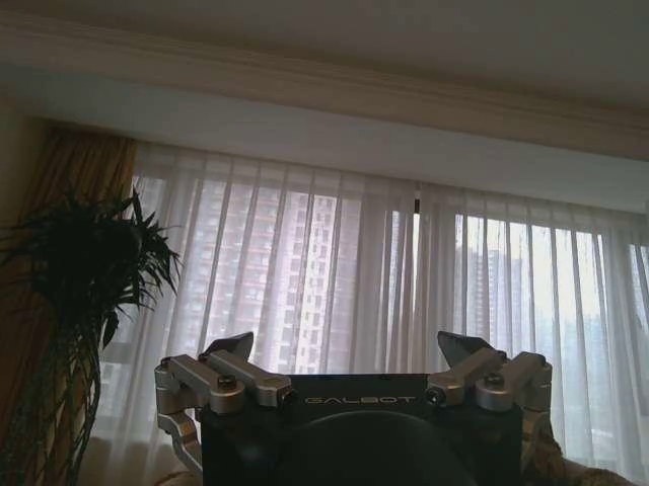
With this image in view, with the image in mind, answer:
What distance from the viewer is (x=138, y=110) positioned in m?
2.19

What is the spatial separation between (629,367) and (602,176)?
4.732 feet

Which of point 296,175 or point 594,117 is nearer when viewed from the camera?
point 594,117

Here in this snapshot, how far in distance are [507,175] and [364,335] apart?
53.82 inches

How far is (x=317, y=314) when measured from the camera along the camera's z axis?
2611mm

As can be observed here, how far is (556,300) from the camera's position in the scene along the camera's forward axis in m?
2.86

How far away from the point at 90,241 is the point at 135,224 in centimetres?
22.9

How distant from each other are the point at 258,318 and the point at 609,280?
8.487ft

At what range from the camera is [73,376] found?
1.75 m

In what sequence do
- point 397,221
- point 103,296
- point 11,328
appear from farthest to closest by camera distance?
point 397,221 > point 11,328 > point 103,296

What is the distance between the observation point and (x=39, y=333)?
224.4 cm

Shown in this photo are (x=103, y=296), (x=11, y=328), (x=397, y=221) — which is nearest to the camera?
(x=103, y=296)

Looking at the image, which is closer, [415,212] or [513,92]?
[513,92]

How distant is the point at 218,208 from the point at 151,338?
93.9 centimetres

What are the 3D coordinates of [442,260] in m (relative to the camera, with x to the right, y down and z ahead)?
(0.818, 0.090, 2.848)

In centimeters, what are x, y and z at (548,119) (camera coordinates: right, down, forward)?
(115.1, -67.1, 207.9)

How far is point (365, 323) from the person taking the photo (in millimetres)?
2642

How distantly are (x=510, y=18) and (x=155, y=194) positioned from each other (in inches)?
89.24

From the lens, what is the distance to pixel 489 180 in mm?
2624

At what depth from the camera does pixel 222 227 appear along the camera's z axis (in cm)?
266.9

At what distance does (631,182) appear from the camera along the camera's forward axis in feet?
7.79

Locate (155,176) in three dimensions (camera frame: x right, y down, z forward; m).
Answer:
(-1.177, -0.490, 2.725)

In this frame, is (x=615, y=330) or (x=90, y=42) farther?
(x=615, y=330)
